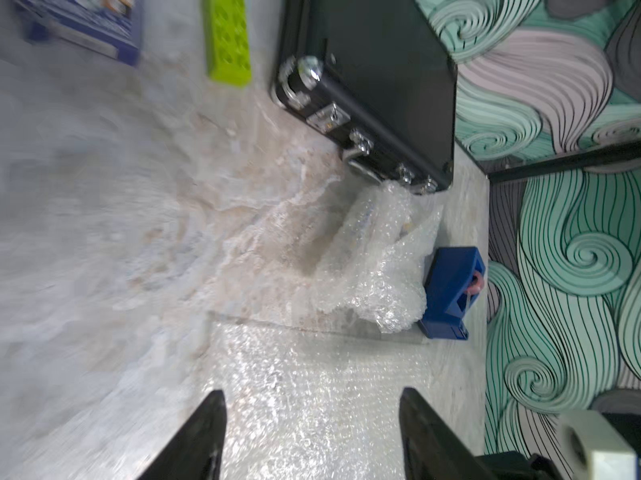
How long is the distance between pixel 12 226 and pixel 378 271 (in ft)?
0.885

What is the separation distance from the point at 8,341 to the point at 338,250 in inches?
9.51

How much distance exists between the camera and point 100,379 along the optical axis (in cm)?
17.3

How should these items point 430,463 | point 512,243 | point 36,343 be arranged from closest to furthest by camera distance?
point 430,463
point 36,343
point 512,243

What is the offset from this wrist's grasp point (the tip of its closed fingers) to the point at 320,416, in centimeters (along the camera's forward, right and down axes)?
(20.0, 0.2, 13.1)

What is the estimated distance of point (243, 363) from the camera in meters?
0.238

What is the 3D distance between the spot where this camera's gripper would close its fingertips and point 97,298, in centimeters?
16.7

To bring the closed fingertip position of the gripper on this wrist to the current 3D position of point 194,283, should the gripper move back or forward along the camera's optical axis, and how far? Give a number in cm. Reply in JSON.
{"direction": "forward", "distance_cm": 12.1}

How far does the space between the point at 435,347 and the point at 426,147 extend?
0.331 metres

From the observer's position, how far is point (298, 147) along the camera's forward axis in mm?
295

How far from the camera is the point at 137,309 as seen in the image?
188 mm

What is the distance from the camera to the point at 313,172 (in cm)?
30.9

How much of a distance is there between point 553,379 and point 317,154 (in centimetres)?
75.4

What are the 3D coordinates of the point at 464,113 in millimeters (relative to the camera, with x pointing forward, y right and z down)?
(594, 310, -257)

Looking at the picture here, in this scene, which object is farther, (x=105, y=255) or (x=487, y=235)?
(x=487, y=235)

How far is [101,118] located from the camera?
0.182m

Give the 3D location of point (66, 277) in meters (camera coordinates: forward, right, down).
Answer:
(0.164, -0.161, 0.022)

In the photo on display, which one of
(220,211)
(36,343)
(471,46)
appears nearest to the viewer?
(36,343)

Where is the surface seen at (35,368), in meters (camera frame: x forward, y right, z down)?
(0.153, -0.170, 0.072)

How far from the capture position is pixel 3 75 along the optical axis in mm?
152

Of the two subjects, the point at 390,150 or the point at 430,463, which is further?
the point at 390,150

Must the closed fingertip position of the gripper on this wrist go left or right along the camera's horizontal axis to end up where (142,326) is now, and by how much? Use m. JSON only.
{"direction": "left", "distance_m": 0.126}

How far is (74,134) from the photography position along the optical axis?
0.564 feet

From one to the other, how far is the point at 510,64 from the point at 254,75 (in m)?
0.466

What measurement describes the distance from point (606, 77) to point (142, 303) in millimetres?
756

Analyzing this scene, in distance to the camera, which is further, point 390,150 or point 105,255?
point 390,150

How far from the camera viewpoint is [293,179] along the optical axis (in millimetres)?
289
